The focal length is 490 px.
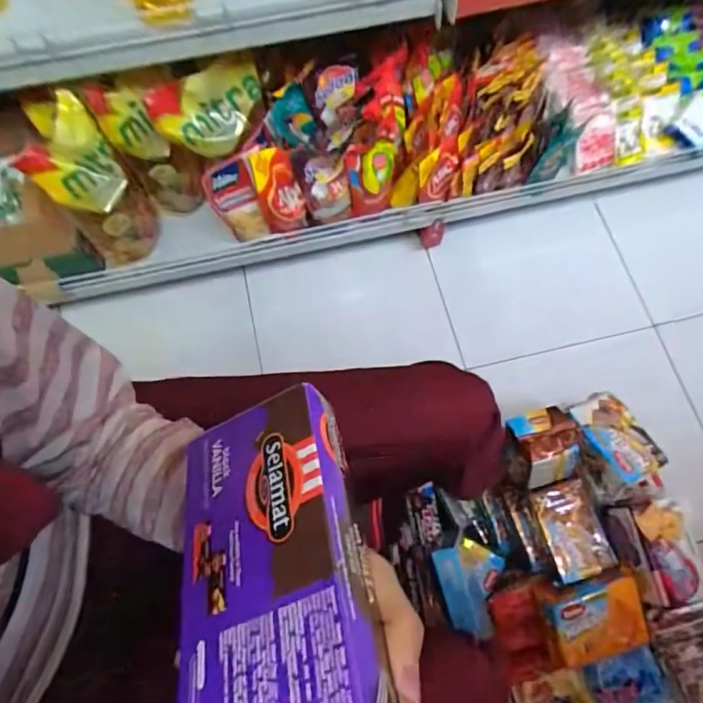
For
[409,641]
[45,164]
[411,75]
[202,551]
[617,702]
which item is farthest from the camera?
[411,75]

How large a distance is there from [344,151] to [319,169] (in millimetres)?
57

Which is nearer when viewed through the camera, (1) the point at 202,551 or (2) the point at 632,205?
(1) the point at 202,551

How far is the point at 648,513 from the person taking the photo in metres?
0.61

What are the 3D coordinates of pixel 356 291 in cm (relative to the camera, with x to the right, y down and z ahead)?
(1.2, -13.1, 107.0)

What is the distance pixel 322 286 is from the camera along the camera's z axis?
1062mm

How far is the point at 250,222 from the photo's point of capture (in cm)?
86.6

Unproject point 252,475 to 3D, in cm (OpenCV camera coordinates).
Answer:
(-5.0, 6.3, 25.0)

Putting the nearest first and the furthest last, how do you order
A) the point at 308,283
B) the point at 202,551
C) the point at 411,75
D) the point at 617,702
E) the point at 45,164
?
the point at 202,551 → the point at 617,702 → the point at 45,164 → the point at 411,75 → the point at 308,283

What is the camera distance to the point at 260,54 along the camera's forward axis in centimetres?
81.3

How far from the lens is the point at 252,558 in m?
0.22

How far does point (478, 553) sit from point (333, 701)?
581 millimetres

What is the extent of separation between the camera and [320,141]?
2.819 feet

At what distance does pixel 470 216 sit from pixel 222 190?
48.1 centimetres

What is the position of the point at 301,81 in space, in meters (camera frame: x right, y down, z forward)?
(-0.086, -0.467, 0.850)

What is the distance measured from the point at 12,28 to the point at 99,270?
372mm

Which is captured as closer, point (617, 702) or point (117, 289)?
point (617, 702)

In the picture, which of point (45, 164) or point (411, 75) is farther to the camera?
point (411, 75)

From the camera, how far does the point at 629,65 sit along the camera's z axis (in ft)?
3.12

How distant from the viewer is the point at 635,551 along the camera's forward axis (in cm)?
62.6

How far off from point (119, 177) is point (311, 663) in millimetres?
787

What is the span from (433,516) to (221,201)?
60.6cm

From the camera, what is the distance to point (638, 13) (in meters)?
0.99
